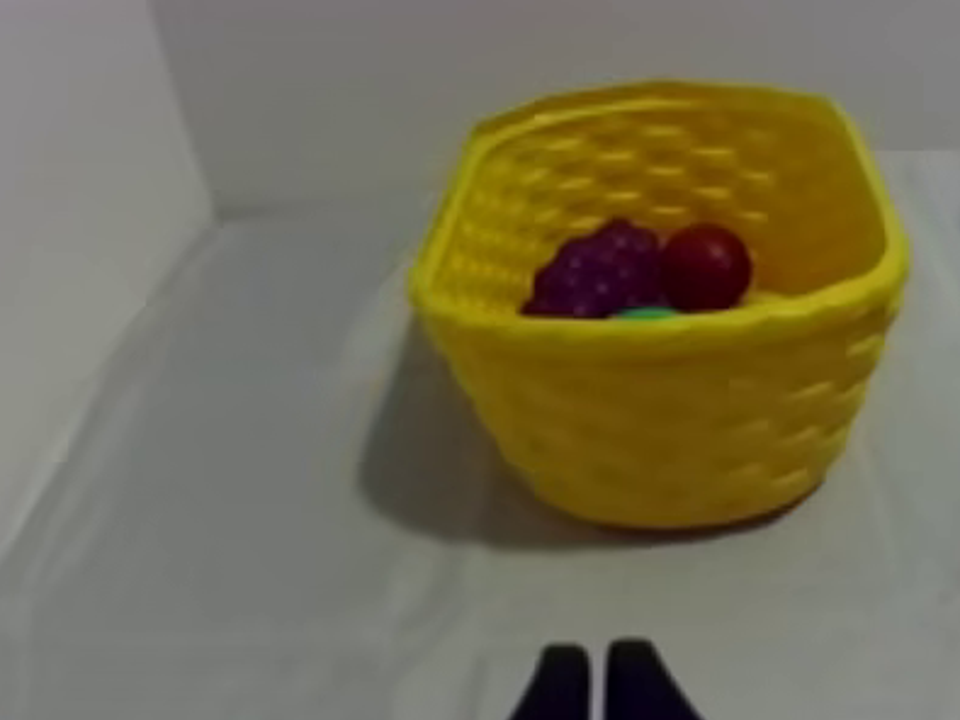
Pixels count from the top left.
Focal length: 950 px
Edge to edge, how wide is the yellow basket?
Roughly 18.3cm.
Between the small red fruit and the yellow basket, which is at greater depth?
The small red fruit.
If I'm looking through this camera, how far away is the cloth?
Roughly 40.6cm.
